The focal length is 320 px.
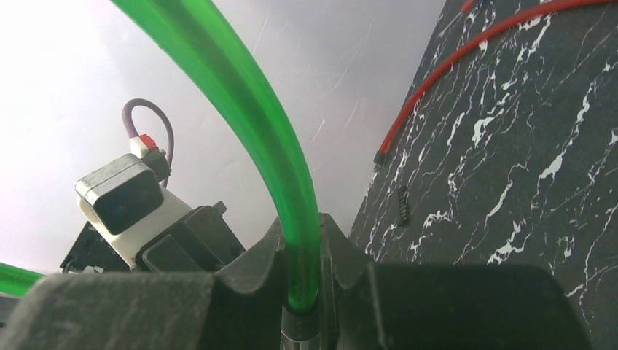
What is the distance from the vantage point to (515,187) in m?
0.348

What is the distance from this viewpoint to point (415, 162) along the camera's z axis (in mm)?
561

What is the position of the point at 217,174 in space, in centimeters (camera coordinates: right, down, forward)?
(-21.5, -0.8, 73.8)

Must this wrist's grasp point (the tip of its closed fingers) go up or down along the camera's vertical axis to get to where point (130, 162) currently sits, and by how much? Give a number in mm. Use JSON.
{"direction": "up", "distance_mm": 29}

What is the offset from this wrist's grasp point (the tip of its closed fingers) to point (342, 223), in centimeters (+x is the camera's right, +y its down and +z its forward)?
(8.7, 9.9, 68.0)

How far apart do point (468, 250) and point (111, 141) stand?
0.712m

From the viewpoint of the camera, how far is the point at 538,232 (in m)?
0.309

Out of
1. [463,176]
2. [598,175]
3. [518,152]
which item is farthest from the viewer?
[463,176]

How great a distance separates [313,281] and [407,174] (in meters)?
0.501

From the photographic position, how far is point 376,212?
658 millimetres

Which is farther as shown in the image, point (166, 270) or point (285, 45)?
point (285, 45)

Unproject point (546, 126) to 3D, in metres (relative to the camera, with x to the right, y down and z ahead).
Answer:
(0.250, -0.054, 0.329)

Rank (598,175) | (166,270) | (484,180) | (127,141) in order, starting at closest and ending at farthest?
1. (166,270)
2. (598,175)
3. (484,180)
4. (127,141)

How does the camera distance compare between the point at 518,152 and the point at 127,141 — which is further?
the point at 127,141

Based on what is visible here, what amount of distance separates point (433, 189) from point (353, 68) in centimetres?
33.5

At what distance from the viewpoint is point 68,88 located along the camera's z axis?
632 mm

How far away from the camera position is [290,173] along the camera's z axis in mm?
85

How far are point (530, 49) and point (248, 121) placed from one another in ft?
1.429

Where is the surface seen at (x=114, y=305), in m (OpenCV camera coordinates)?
(-0.020, 0.013, 0.031)

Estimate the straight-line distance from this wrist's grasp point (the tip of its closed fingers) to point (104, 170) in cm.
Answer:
14.8

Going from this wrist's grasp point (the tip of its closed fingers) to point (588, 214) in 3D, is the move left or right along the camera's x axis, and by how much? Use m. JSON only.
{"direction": "right", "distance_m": 0.243}

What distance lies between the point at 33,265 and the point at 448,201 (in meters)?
0.951

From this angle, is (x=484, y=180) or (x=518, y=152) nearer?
(x=518, y=152)

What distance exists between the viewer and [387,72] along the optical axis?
0.696m

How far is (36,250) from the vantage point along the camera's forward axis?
756 millimetres

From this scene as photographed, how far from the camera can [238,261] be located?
0.088m

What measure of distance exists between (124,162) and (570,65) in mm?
422
